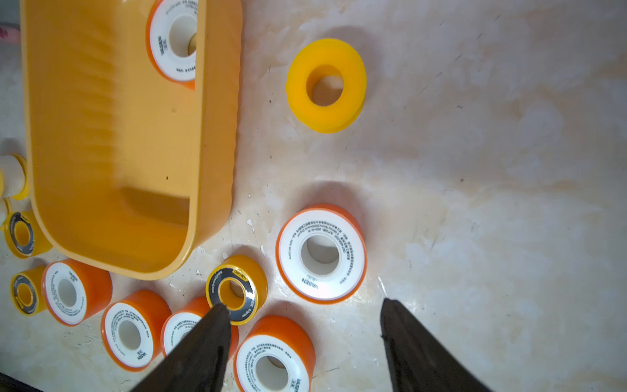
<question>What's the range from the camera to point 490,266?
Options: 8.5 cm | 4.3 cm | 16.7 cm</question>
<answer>16.7 cm</answer>
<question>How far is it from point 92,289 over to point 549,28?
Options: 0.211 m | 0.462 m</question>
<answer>0.462 m</answer>
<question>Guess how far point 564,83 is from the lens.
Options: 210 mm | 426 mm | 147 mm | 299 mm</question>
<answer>147 mm</answer>
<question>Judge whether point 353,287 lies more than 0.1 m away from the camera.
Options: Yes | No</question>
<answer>Yes</answer>
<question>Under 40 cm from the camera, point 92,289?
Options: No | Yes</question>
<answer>Yes</answer>
